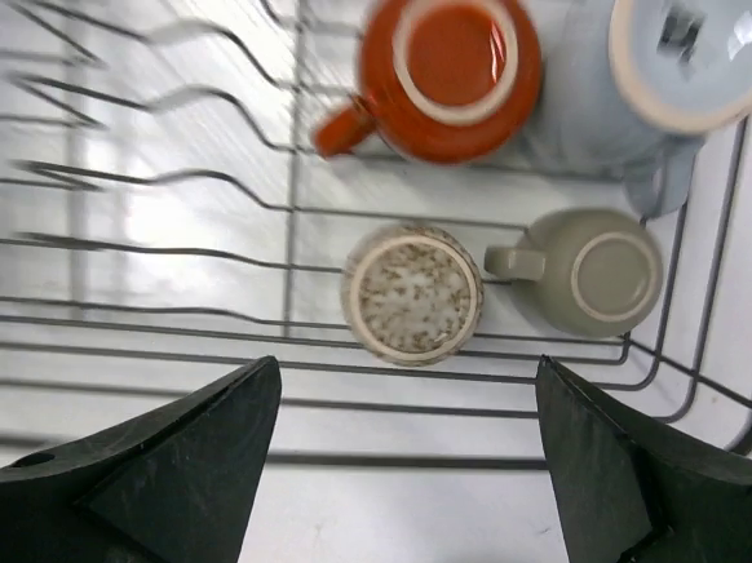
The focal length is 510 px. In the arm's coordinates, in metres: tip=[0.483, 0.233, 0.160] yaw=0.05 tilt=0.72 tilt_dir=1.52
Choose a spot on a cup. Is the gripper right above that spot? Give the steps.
Cup: pixel (411, 283)
Where the gripper would land: (398, 319)
Gap right in the picture ≈ 0.006 m
Gap up in the picture ≈ 0.016 m
Picture right, in the arm's axes = (cos(yaw), sin(yaw)) = (cos(0.05), sin(0.05)) = (0.999, 0.050)
Picture up, in the arm's axes = (-sin(yaw), cos(yaw)) = (-0.050, 0.999)
Move = gap right * picture right + gap up * picture up = 0.006 * (0.999, 0.050) + 0.016 * (-0.050, 0.999) = (0.005, 0.016) m
Goal = tip + move = (0.483, 0.233) + (0.005, 0.016) = (0.488, 0.249) m
Length of the move = sqrt(0.005^2 + 0.016^2) = 0.017 m
Lined up (within 0.02 m)? 0.017 < 0.02, so yes
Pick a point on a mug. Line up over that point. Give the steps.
Mug: pixel (449, 67)
Where the gripper would land: (398, 319)
Gap right in the picture ≈ 0.020 m
Gap up in the picture ≈ 0.103 m
Picture right, in the arm's axes = (cos(yaw), sin(yaw)) = (cos(0.05), sin(0.05)) = (0.999, 0.050)
Picture up, in the arm's axes = (-sin(yaw), cos(yaw)) = (-0.050, 0.999)
Move = gap right * picture right + gap up * picture up = 0.020 * (0.999, 0.050) + 0.103 * (-0.050, 0.999) = (0.015, 0.104) m
Goal = tip + move = (0.483, 0.233) + (0.015, 0.104) = (0.498, 0.337) m
Length of the move = sqrt(0.015^2 + 0.104^2) = 0.105 m
Lined up already (within 0.02 m)? 0.105 >= 0.02, so no
